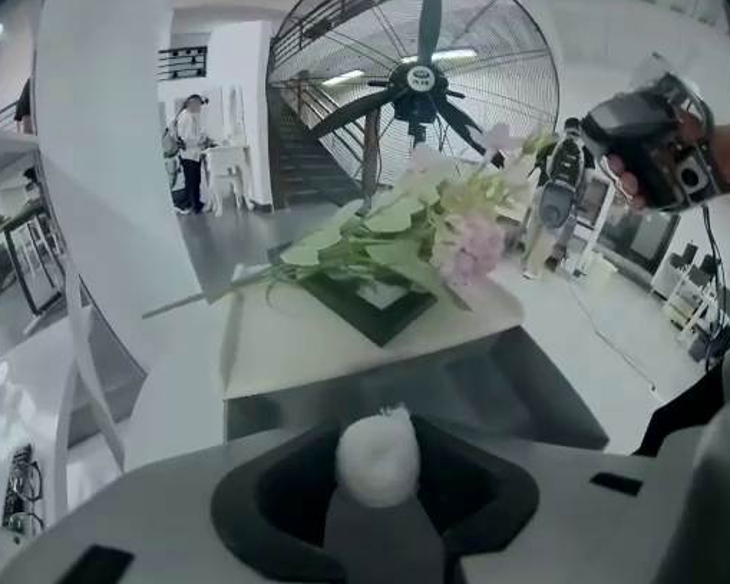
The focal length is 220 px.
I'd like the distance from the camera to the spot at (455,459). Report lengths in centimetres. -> 5.6 cm
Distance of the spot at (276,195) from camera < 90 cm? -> no
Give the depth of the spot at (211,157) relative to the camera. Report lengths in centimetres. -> 180.9 cm
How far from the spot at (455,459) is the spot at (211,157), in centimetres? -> 280.8 cm
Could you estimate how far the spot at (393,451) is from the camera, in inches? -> 2.8 in
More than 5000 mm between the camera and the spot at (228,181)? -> no
